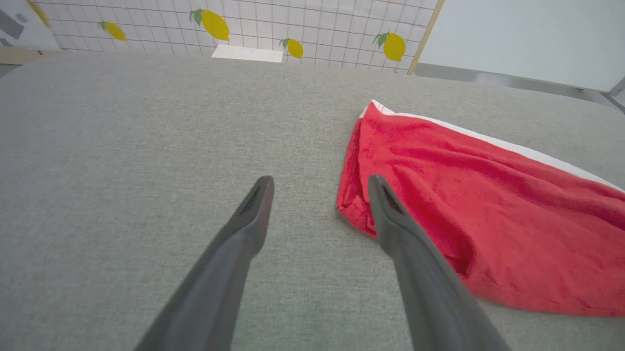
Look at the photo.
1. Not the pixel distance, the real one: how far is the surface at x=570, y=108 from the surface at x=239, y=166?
52 cm
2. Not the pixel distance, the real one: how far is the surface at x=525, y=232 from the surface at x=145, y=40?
97 cm
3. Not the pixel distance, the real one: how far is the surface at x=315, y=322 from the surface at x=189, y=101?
24 cm
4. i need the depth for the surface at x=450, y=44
90 cm
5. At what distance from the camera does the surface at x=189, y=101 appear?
25 cm
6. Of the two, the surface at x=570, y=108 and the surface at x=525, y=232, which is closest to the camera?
the surface at x=525, y=232
